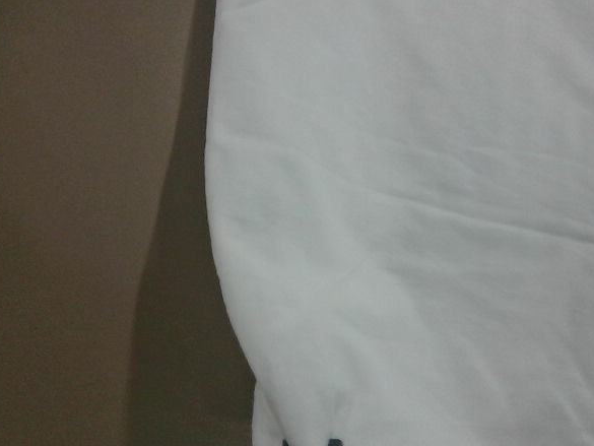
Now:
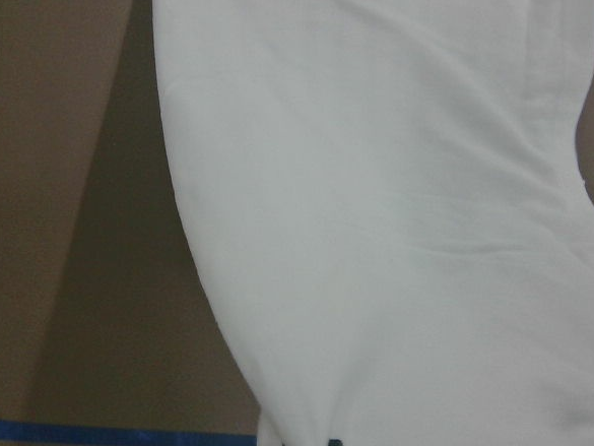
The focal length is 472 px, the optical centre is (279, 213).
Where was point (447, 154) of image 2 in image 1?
out of view
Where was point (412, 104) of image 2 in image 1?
out of view
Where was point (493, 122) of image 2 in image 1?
out of view
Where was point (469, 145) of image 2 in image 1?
out of view
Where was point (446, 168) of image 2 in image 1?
out of view
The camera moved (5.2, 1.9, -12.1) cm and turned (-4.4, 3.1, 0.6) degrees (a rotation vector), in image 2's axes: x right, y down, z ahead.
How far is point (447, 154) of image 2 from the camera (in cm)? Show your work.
Match in image 1: out of view, so can't triangulate
Depth ≈ 34.5 cm
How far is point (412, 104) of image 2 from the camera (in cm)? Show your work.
Match in image 1: out of view, so can't triangulate
Depth ≈ 34.4 cm
